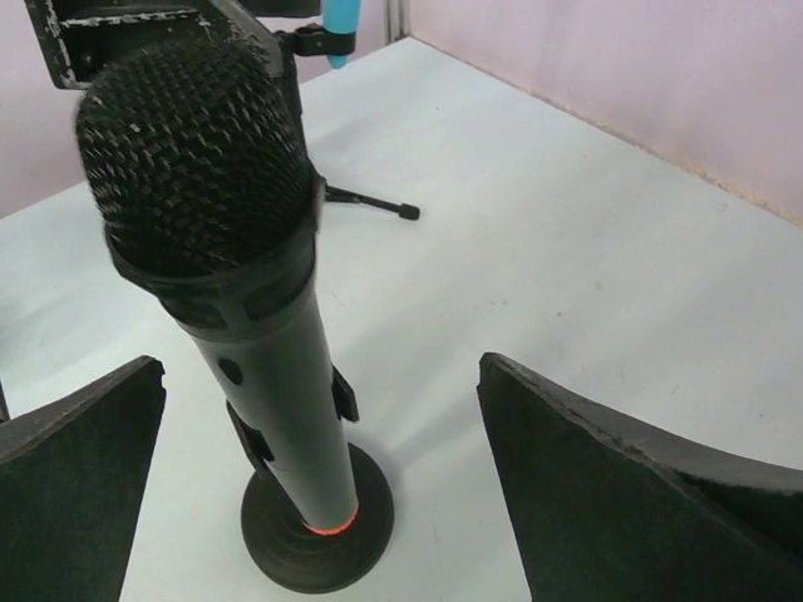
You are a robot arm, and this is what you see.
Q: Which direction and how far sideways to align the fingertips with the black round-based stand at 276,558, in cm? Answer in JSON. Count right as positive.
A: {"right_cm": -3.1}
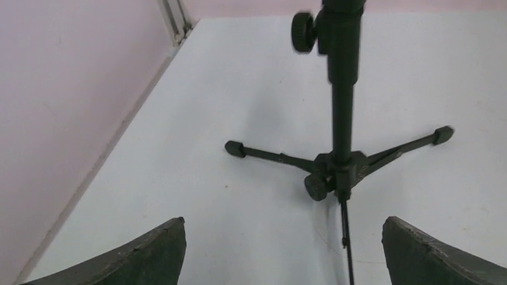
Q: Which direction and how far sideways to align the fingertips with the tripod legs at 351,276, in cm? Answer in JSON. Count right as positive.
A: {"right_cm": 4.6}
